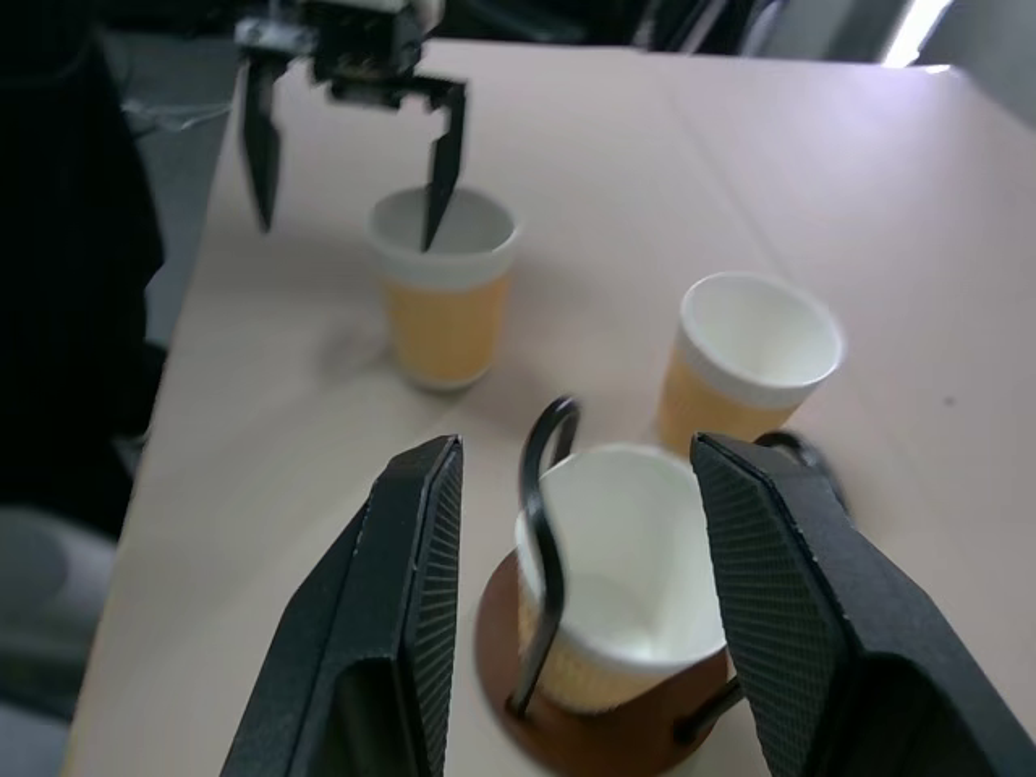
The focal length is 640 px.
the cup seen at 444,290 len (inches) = 3
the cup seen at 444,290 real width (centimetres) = 6
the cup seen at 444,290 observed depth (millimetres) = 280
